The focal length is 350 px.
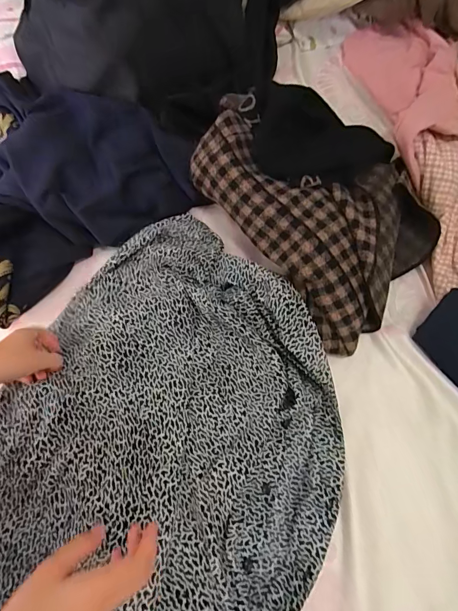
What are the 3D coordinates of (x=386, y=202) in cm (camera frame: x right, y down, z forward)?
(23.8, -15.6, 53.7)

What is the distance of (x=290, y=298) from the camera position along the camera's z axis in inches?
19.45

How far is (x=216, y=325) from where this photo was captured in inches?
20.83

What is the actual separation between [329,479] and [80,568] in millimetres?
294

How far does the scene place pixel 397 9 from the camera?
70.0 centimetres

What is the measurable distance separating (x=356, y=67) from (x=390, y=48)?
0.075 meters

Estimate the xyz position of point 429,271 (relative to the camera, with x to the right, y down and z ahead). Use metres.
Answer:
(0.318, -0.054, 0.563)

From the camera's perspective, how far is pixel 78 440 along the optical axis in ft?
1.464

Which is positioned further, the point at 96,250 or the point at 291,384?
the point at 96,250

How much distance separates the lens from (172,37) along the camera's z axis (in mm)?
545

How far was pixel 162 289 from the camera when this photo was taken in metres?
0.541

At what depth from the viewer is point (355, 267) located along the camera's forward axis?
50.0 centimetres

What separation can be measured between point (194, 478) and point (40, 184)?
0.471 meters

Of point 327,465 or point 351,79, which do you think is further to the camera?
point 351,79

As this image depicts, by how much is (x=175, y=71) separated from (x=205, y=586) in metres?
0.730

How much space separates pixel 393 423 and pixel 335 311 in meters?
0.185

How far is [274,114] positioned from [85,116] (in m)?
0.302

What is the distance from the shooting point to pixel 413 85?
679mm

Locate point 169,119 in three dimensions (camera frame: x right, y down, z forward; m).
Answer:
(-0.104, -0.322, 0.612)

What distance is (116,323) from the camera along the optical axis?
0.496 metres

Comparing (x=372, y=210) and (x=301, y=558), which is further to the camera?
(x=372, y=210)

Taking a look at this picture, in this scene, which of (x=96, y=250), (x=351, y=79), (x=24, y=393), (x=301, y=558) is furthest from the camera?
(x=351, y=79)

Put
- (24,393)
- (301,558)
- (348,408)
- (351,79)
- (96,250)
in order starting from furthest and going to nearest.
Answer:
(351,79) → (96,250) → (348,408) → (24,393) → (301,558)
